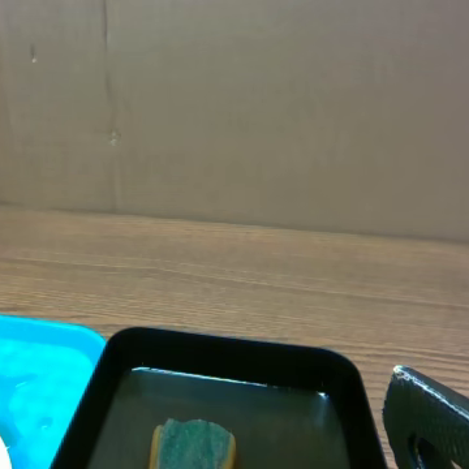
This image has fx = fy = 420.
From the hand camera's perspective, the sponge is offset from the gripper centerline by 15.2 cm down.
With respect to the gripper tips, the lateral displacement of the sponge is 0.8 cm to the right.
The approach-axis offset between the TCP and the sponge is 10.7 cm.
